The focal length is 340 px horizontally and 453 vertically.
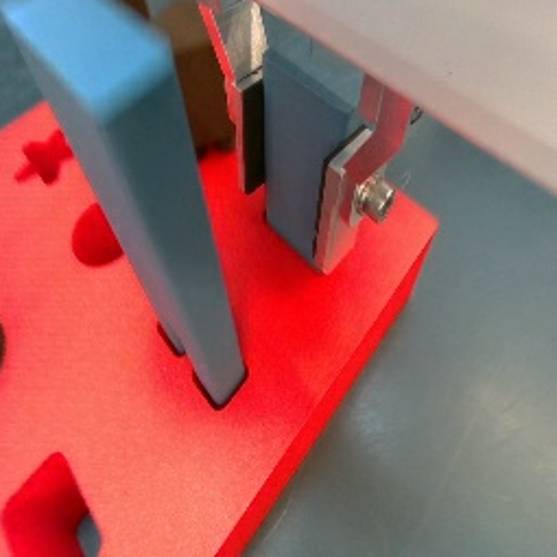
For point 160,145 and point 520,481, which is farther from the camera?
point 520,481

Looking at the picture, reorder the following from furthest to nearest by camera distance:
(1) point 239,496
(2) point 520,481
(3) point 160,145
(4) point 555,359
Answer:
1. (4) point 555,359
2. (2) point 520,481
3. (1) point 239,496
4. (3) point 160,145

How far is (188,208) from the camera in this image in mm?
72

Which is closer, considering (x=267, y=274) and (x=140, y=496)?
(x=140, y=496)

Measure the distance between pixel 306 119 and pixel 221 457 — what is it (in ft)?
0.32

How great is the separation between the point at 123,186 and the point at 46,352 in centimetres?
11.7

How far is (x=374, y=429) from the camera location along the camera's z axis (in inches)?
6.88

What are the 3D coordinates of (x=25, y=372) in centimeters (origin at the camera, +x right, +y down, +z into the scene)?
(-10.7, 3.0, 14.1)

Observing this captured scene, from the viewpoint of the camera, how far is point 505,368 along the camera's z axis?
0.18 m

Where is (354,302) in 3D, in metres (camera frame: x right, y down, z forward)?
(0.033, 0.008, 0.149)

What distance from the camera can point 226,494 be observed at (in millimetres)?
119

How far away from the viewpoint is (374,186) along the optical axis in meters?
0.12

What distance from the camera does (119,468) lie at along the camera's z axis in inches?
4.85

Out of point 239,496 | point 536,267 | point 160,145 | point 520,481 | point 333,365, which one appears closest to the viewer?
point 160,145

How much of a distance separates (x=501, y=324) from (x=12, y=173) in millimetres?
290

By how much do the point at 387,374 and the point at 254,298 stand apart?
0.277 ft

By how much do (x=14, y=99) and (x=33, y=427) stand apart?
22.7cm

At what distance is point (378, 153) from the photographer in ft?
0.39

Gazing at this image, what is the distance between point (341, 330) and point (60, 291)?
5.14 inches

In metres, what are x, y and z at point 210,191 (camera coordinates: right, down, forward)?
(-0.036, -0.035, 0.181)

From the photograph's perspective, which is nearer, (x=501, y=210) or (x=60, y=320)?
(x=60, y=320)

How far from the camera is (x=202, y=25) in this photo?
0.513ft

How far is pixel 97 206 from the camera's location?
183mm
